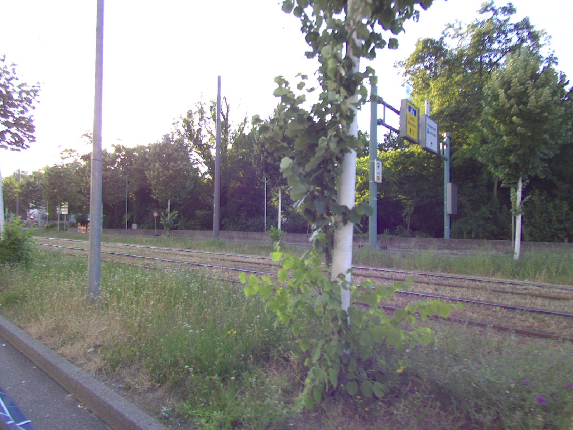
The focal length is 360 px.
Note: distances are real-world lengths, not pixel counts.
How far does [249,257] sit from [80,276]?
7.67 metres

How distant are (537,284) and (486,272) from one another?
1.56 meters

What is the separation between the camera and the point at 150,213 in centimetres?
4692

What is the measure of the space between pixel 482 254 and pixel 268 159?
9.69m

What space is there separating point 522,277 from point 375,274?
404 cm

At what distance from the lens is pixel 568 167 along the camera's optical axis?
22466 millimetres

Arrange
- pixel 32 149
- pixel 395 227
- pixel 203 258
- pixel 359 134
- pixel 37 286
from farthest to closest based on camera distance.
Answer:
pixel 395 227
pixel 203 258
pixel 32 149
pixel 37 286
pixel 359 134

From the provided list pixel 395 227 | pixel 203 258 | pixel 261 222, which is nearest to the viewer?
pixel 203 258

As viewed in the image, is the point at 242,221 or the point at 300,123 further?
the point at 242,221

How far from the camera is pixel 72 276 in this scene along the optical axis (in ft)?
26.2

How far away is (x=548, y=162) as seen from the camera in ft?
38.1

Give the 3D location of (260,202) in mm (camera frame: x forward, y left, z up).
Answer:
(35953, 2679, 1185)

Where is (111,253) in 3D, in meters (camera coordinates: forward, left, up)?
(15.36, 7.60, -1.63)

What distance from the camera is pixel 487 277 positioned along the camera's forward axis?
31.4 feet

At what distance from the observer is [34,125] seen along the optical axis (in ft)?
33.5

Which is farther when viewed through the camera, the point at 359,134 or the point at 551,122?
the point at 551,122

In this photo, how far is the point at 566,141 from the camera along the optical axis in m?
11.3

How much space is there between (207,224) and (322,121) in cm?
3800

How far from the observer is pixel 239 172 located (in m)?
34.6

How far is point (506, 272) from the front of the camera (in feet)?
33.7

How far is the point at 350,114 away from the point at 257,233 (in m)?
31.0

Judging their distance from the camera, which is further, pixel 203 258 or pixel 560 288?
pixel 203 258

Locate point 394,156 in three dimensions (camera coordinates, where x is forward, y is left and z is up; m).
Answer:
(27.70, -8.27, 4.36)
